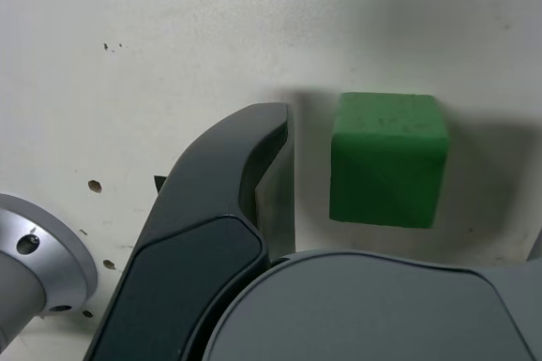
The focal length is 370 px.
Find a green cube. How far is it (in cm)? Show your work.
Pixel: (388, 160)
Opposite edges: (330, 156), (446, 163)
Span in pixels = sqrt((446 - 330)^2 + (163 - 156)^2) = 116 px
Real span ≈ 3.6 cm
Depth = focal length * real span / span in pixels = 370 * 3.6 / 116 = 11.5 cm
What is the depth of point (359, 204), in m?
0.125
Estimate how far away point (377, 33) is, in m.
0.138
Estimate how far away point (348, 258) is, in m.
0.063
